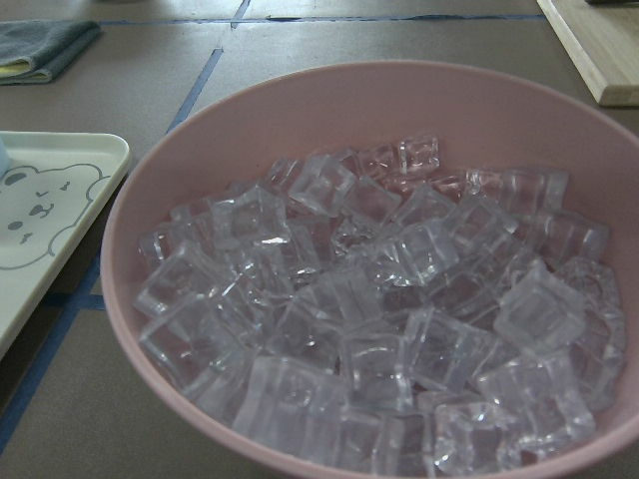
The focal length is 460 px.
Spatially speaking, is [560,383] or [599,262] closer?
[560,383]

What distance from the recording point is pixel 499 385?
14.0cm

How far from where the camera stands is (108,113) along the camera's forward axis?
0.41 metres

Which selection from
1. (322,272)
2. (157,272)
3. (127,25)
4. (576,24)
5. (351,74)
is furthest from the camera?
(127,25)

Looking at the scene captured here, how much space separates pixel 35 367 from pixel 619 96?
0.44 metres

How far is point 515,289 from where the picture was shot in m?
0.17

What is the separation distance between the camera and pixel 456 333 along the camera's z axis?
0.15 m

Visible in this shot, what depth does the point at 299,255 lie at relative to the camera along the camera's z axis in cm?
19.9

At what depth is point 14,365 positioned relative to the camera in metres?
0.24

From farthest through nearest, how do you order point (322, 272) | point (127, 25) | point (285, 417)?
point (127, 25)
point (322, 272)
point (285, 417)

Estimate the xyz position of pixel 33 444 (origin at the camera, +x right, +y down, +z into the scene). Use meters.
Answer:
(-0.130, 0.092, 0.209)

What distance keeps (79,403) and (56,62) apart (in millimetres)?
384

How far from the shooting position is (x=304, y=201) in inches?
8.77

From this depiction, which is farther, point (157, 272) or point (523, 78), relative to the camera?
point (523, 78)

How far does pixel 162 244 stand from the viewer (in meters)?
0.19

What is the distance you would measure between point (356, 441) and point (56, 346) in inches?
7.43

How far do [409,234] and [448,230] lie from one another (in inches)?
0.79

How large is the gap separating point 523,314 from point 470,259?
0.03 metres

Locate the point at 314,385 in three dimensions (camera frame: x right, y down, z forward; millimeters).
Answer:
(-2, 42, 136)

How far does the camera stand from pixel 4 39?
492 millimetres

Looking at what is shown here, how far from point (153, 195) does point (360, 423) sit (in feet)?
0.43

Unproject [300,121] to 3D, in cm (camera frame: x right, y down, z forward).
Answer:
(-1.0, -6.2, 24.0)

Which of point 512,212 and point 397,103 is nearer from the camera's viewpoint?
point 512,212
